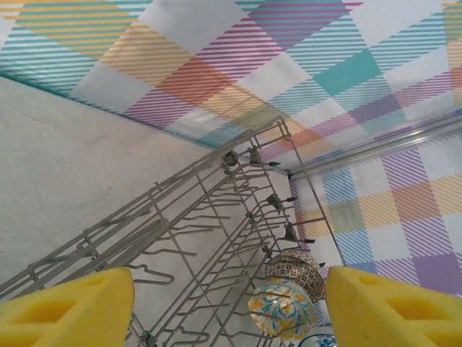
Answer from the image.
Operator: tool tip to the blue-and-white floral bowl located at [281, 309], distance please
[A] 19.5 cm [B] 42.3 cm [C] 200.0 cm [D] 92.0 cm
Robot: B
